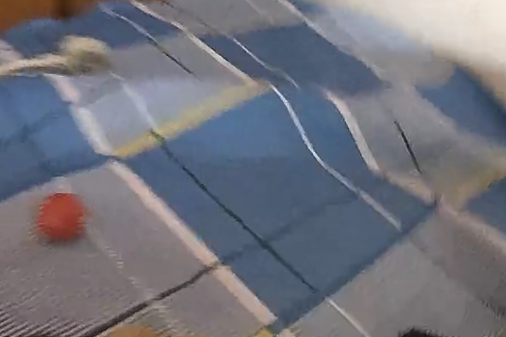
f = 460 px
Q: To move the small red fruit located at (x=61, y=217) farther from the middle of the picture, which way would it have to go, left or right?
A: left
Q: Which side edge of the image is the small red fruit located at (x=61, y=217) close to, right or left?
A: left
